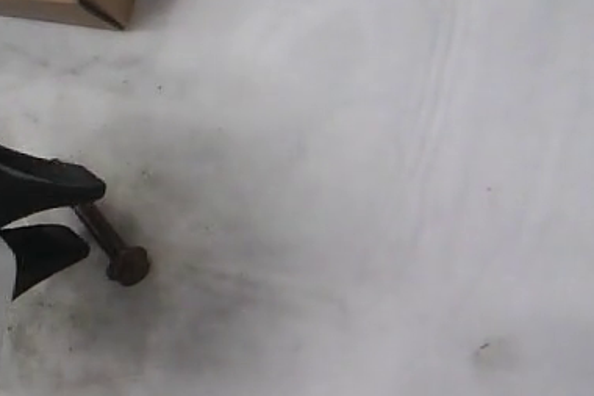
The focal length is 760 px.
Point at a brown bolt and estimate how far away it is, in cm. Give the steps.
Position in the image: (128, 268)
Opposite edges: (100, 210), (137, 283)
Apparent size = sqrt((137 - 100)**2 + (283 - 210)**2) = 82 px
Actual size ~ 3.9 cm
Depth = focal length * actual size / apparent size = 760 * 3.9 / 82 = 36.1 cm
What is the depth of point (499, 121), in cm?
30.0
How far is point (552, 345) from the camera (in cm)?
28.5
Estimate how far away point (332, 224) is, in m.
0.319
